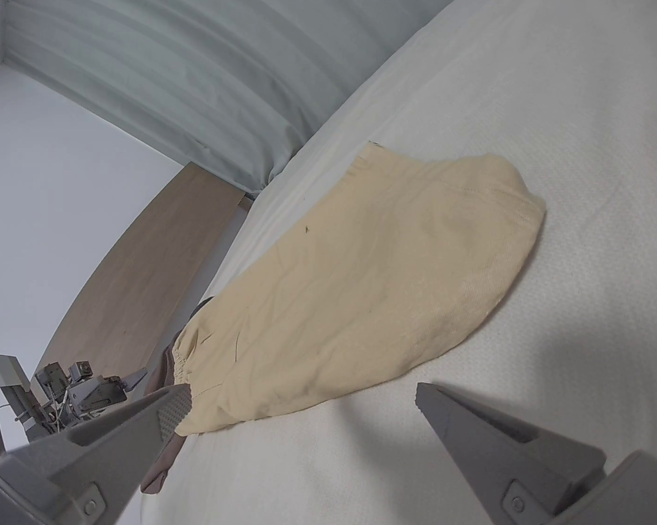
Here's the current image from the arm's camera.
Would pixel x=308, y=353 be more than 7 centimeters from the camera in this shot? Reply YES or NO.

YES.

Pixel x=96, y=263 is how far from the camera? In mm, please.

785 millimeters.

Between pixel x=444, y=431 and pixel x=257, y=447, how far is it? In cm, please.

17.7 centimeters.

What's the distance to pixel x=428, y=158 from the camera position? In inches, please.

8.0 inches.

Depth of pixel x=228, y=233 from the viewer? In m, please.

1.236 meters.

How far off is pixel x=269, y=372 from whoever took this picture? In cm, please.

16.8 centimeters.

